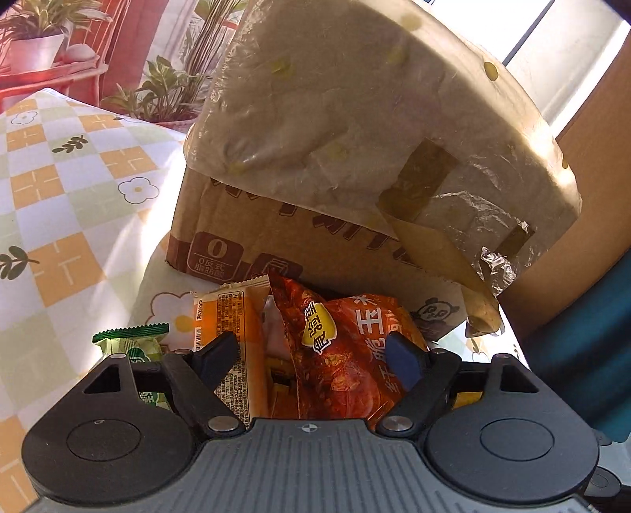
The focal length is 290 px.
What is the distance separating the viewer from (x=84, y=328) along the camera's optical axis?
0.481ft

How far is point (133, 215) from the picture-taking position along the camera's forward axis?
22.1 centimetres

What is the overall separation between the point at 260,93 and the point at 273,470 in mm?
142

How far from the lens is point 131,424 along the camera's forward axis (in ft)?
0.174

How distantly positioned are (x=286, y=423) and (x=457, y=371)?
0.191 ft

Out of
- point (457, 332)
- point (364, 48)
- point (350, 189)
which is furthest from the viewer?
point (457, 332)

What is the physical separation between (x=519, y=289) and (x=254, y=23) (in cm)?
71.2

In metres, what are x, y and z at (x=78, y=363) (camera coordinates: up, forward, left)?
(-0.059, 0.131, 0.142)

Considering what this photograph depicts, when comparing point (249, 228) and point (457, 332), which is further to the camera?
point (457, 332)

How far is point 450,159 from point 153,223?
232 millimetres

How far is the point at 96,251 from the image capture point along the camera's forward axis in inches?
7.20

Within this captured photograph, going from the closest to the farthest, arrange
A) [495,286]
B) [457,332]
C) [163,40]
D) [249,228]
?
[249,228] < [495,286] < [457,332] < [163,40]

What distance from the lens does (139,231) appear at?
21.5 cm

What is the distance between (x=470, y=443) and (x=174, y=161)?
0.347m

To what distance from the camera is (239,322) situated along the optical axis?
0.546ft

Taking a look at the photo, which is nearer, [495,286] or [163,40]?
[495,286]

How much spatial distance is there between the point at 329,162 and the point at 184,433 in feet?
0.446

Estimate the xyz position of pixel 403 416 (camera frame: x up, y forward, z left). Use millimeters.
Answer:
(-36, 63, -23)

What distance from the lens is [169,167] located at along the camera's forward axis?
0.283 m

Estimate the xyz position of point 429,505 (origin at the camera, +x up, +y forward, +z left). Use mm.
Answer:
(-41, 35, -20)

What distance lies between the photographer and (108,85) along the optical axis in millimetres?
504

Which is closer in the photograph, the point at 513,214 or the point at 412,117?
the point at 412,117

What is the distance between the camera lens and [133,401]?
0.061 metres
